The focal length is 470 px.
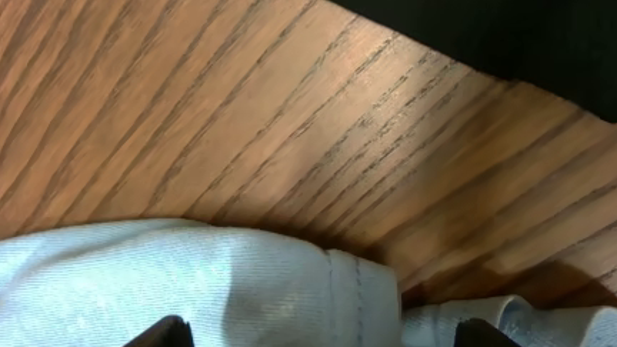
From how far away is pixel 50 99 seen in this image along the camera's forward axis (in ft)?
0.48

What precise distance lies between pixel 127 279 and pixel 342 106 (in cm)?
7.5

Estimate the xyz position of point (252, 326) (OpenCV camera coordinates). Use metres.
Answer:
(-0.013, 0.036, 0.109)

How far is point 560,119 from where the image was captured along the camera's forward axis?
104mm

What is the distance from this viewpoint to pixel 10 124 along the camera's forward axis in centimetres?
15.5

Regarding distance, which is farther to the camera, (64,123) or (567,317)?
(64,123)

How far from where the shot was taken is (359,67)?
0.12 metres

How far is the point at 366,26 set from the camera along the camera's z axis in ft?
0.37

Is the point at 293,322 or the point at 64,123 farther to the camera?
the point at 64,123

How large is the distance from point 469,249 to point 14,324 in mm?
136

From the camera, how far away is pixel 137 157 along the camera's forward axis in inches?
5.57

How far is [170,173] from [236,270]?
0.04m

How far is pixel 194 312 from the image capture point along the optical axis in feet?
0.40

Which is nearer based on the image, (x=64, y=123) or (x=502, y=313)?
(x=502, y=313)

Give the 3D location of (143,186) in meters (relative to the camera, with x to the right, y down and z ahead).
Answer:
(-0.050, 0.004, 0.142)

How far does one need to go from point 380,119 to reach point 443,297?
0.161ft

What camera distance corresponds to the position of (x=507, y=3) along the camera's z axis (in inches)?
3.92

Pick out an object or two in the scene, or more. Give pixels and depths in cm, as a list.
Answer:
- folded sleeve hem [297, 317]: 10.3 cm
